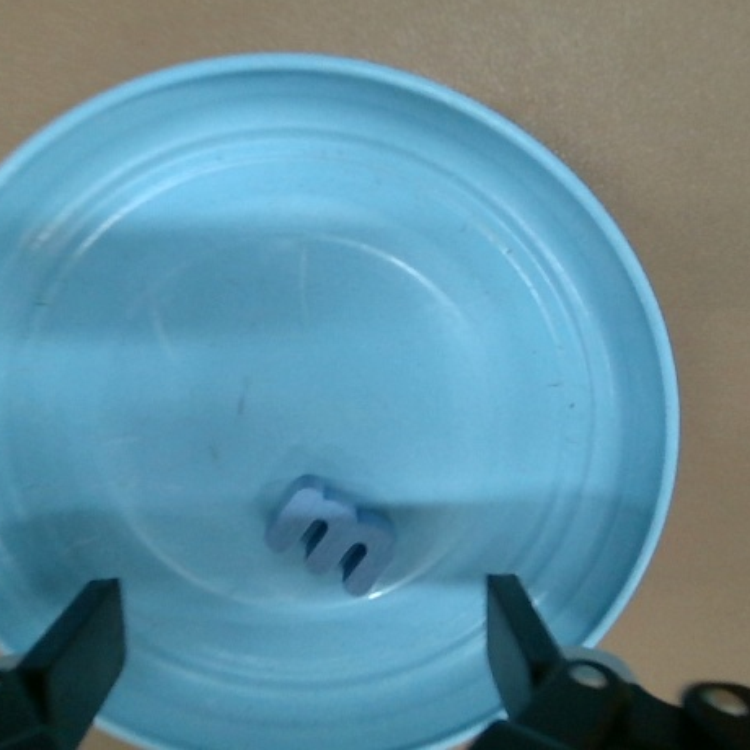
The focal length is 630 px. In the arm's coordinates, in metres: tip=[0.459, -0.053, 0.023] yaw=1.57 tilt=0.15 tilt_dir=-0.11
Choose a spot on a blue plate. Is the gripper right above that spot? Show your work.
Blue plate: pixel (253, 273)
Where the gripper would land: (308, 552)
Gap right in the image: about -0.012 m
Gap up in the image: about 0.080 m
Image right, in the arm's axes = (cos(yaw), sin(yaw)) = (cos(1.57), sin(1.57)) = (0.001, 1.000)
Image up, in the arm's axes = (-sin(yaw), cos(yaw)) = (-1.000, 0.001)
Move = gap right * image right + gap up * image up = -0.012 * (0.001, 1.000) + 0.080 * (-1.000, 0.001) = (-0.080, -0.012) m
Target = tip + move = (0.459, -0.053) + (-0.080, -0.012) = (0.379, -0.065) m
Length of the move = sqrt((-0.080)^2 + (-0.012)^2) = 0.081 m
Lined up (within 0.02 m)? 0.081 >= 0.02, so no
